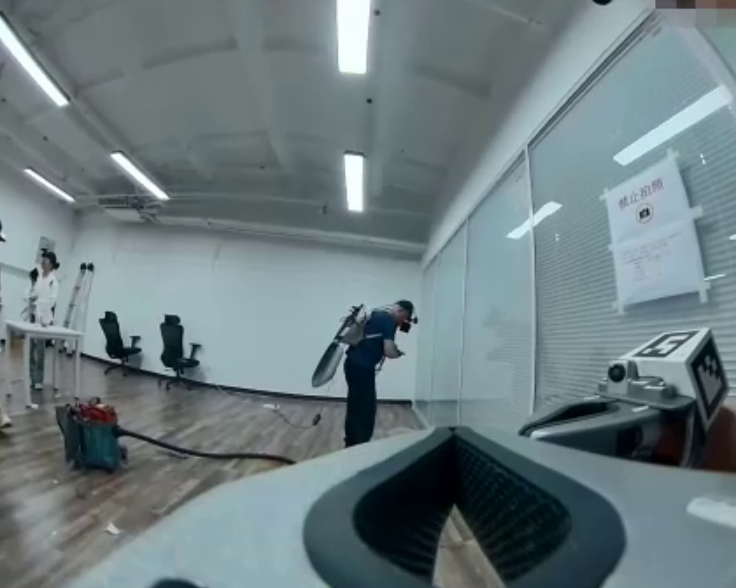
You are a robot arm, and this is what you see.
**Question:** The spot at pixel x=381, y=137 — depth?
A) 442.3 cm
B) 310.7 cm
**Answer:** B) 310.7 cm

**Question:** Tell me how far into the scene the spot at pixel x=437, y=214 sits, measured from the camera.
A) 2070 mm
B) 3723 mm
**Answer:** B) 3723 mm

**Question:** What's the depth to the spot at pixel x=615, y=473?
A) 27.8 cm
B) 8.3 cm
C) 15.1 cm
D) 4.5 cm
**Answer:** D) 4.5 cm

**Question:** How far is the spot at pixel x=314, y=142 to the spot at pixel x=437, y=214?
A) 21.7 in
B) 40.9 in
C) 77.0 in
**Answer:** C) 77.0 in

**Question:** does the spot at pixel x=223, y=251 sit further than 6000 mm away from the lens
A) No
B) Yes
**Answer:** A) No

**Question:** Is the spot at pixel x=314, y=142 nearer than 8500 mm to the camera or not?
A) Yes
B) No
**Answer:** A) Yes

